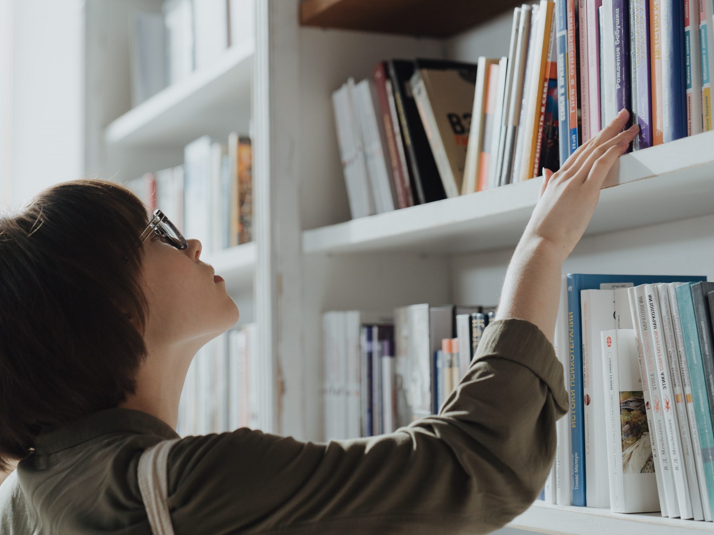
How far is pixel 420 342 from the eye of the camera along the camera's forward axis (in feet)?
4.15

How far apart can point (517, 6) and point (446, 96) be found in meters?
0.24

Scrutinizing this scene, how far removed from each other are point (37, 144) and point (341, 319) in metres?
1.48

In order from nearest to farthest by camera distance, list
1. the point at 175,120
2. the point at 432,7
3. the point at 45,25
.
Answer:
the point at 432,7
the point at 175,120
the point at 45,25

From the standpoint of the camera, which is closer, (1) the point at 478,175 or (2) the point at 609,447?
(2) the point at 609,447

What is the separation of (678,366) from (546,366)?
17cm

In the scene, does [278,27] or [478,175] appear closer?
[478,175]

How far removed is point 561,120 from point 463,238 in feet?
1.16

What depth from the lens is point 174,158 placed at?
233 centimetres

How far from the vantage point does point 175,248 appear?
3.17 feet

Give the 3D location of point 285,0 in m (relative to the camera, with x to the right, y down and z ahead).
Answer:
(-0.13, -0.48, 1.43)

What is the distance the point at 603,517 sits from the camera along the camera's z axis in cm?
90

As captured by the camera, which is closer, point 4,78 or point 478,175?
point 478,175

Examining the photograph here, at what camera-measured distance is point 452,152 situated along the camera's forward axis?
1245mm

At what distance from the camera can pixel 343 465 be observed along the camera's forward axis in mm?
740

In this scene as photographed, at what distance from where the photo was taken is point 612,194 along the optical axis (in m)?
0.92

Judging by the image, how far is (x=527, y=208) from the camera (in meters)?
1.01

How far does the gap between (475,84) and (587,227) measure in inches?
11.4

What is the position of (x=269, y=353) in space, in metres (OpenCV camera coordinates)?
(-0.15, 0.15, 1.42)

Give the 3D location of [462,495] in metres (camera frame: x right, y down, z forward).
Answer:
(0.10, 0.21, 0.73)

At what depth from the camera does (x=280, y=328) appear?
142 cm

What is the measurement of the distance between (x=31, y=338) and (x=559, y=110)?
656 millimetres

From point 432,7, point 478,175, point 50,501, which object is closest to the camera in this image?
point 50,501
